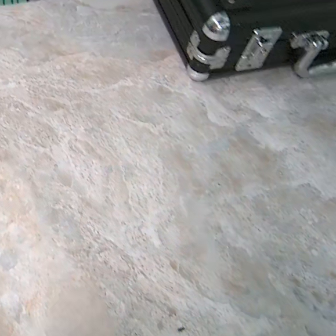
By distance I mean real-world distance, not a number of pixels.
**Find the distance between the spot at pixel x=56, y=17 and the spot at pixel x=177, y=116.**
6.6 inches

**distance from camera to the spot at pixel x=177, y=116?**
15.7 inches

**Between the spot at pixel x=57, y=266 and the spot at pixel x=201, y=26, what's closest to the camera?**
the spot at pixel x=57, y=266

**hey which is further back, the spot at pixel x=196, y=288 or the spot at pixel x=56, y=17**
the spot at pixel x=56, y=17

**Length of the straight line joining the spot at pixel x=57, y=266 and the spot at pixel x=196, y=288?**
4.2 inches

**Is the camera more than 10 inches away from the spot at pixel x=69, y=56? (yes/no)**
yes

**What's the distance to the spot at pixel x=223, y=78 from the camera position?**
17.4 inches

